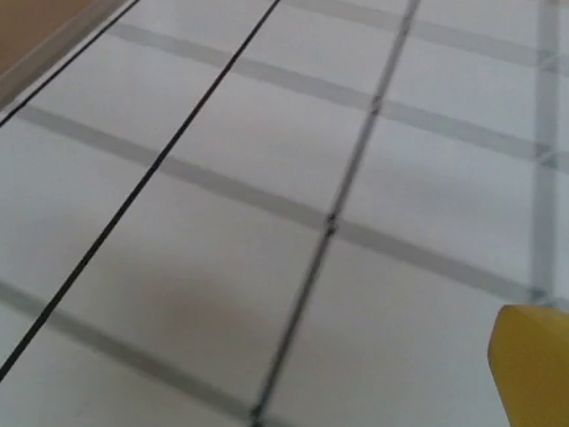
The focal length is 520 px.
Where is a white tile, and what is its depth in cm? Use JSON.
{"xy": [457, 85], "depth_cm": 34.4}
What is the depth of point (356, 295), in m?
0.24
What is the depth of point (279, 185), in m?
0.28
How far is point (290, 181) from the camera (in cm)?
28.3
